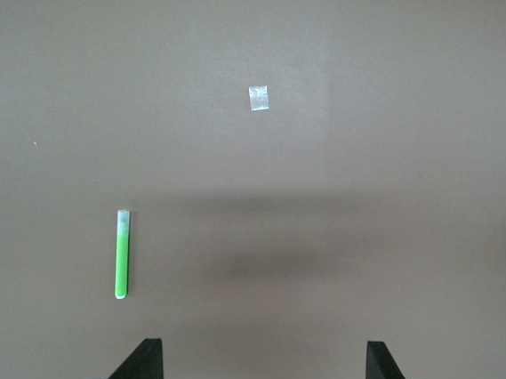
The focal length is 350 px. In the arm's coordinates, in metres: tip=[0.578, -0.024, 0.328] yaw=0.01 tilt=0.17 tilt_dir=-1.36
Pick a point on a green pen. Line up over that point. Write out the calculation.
Green pen: pixel (123, 215)
Where the gripper would land: (271, 201)
Offset right in the image ≈ -0.210 m
Offset up in the image ≈ -0.015 m
Image right, in the arm's axes = (cos(yaw), sin(yaw)) = (cos(0.01), sin(0.01)) = (1.000, 0.010)
Image up, in the arm's axes = (-sin(yaw), cos(yaw)) = (-0.010, 1.000)
Move = offset right × image right + offset up × image up = -0.210 × (1.000, 0.010) + (-0.015) × (-0.010, 1.000) = (-0.210, -0.017) m
New position = tip + move = (0.578, -0.024) + (-0.210, -0.017) = (0.368, -0.041) m
Distance to move = √((-0.210)² + (-0.017)²) = 0.211 m
Lined up already (within 0.02 m)? 0.211 ≥ 0.02, so no
